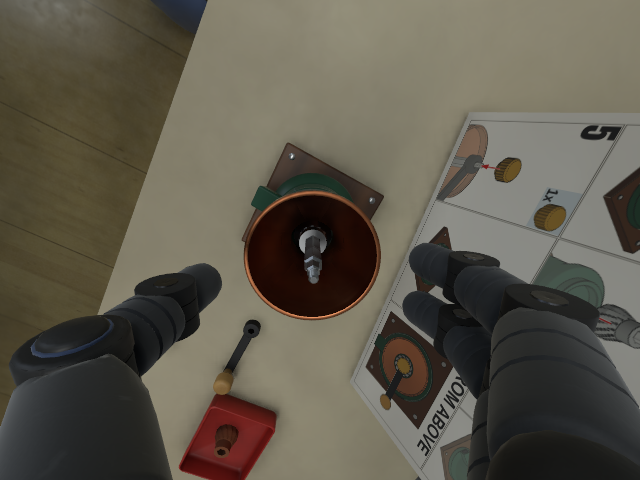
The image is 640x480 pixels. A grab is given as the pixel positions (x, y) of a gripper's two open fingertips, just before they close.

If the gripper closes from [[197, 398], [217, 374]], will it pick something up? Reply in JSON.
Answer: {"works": false, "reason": "finger_hits_object"}

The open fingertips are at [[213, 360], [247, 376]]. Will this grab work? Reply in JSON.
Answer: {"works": true}

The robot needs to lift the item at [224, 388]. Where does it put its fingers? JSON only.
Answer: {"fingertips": [[208, 360], [251, 371]]}

